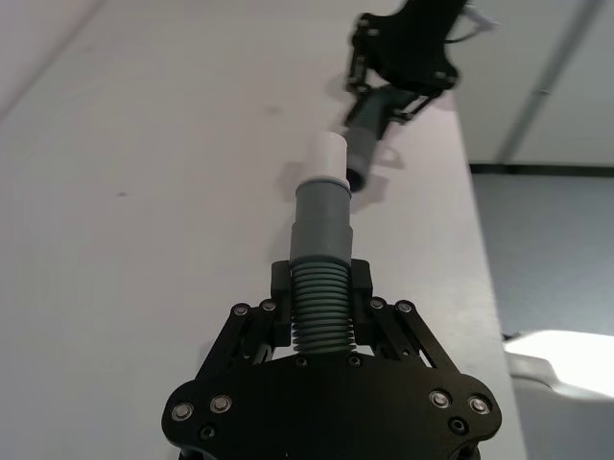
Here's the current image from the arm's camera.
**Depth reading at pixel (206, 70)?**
461 mm

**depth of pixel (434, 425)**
93 mm

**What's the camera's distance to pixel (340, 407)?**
97 mm

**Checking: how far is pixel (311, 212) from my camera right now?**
170 mm

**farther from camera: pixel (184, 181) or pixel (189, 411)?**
pixel (184, 181)

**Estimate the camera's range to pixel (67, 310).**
281 mm

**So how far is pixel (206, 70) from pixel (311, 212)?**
369 mm

